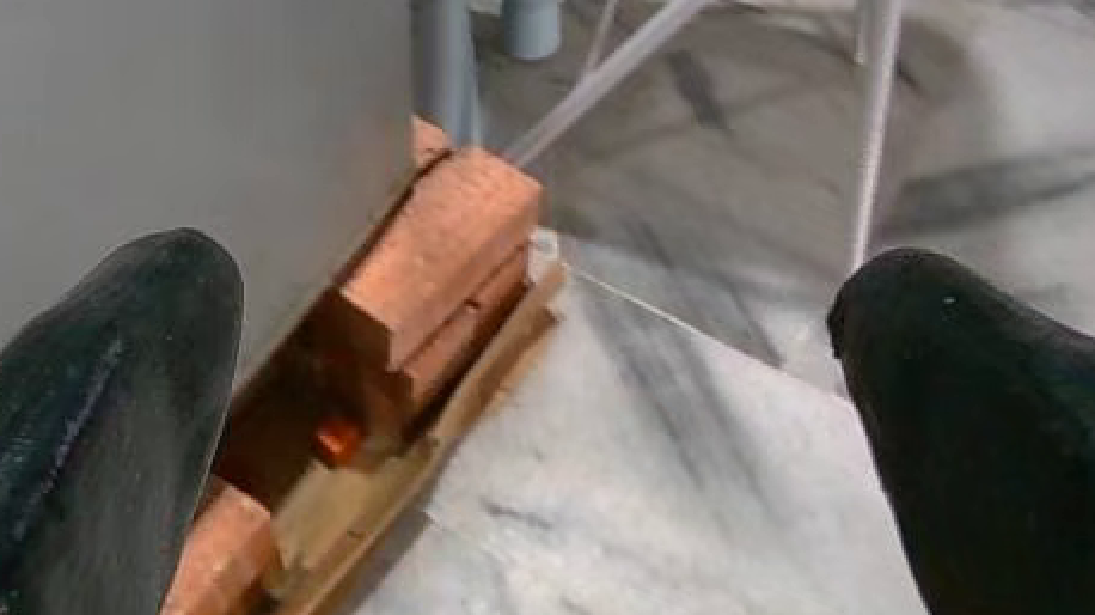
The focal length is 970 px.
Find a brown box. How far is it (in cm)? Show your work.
Pixel: (469, 209)
Opposite edges: (340, 345), (512, 168)
Span in the image = √((512 − 340)² + (345 − 168)²) = 247 px
Physical span ≈ 21.6 cm
Distance from the camera = focal length × physical span ÷ span in the image = 970 × 21.6 ÷ 247 = 84.8 cm
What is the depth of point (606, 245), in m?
1.055
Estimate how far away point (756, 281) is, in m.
1.030
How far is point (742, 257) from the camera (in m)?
1.050
